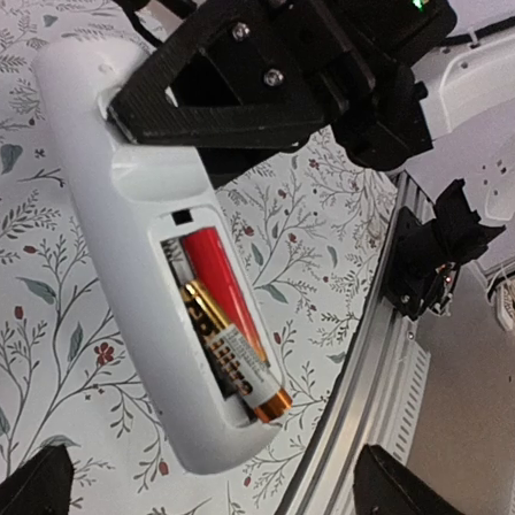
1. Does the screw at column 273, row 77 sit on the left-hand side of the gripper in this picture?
no
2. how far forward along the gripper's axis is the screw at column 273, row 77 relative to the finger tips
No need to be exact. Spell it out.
eight centimetres
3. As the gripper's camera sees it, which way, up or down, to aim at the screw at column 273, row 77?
up
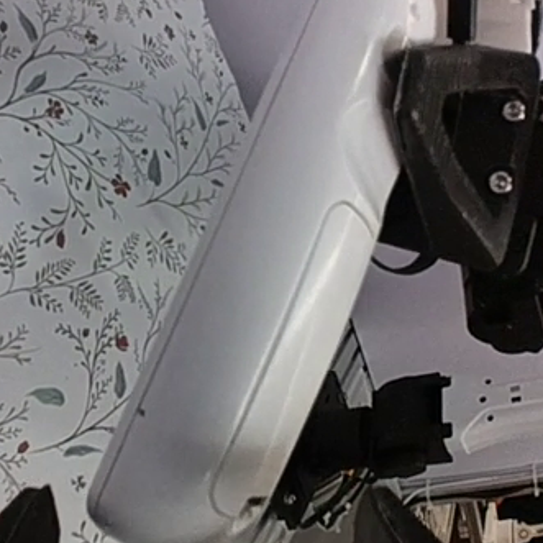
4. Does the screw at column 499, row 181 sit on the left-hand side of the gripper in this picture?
no
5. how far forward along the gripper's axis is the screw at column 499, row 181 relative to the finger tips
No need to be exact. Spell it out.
seven centimetres
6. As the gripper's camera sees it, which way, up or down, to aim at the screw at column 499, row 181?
up
